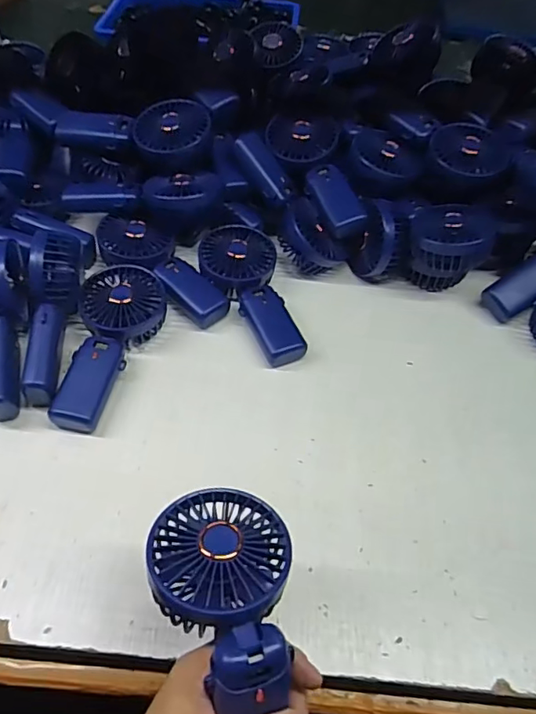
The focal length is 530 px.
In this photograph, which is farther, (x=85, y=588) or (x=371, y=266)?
(x=371, y=266)

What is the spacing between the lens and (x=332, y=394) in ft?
1.77

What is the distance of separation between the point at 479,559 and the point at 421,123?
481mm

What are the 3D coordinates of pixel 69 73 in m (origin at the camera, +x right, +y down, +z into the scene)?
(-0.256, -0.366, 0.685)

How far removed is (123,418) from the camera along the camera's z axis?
1.664 feet

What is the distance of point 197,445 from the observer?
487 millimetres

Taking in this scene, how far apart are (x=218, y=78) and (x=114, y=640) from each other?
68.4 centimetres

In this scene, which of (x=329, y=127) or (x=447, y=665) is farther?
(x=329, y=127)

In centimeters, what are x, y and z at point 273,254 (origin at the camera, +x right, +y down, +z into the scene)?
(0.6, -11.8, 61.6)

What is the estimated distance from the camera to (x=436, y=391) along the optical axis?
556mm

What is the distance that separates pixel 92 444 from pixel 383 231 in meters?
0.38

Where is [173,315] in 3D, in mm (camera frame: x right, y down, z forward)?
(-105, -47, 591)

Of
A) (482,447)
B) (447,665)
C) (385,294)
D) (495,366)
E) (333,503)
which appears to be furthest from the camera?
(385,294)

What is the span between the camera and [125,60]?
0.71 meters

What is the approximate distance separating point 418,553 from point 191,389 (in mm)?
255

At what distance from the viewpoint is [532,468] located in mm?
497

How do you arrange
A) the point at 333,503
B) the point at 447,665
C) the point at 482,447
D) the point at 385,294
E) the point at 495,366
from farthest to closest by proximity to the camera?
the point at 385,294, the point at 495,366, the point at 482,447, the point at 333,503, the point at 447,665

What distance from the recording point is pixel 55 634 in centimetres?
38.8

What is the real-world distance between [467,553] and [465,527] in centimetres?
2.3

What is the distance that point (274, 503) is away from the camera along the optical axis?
0.46 metres

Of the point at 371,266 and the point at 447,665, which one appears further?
the point at 371,266

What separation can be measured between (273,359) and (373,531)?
0.19 metres

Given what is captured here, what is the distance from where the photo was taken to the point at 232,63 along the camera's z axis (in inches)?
28.49
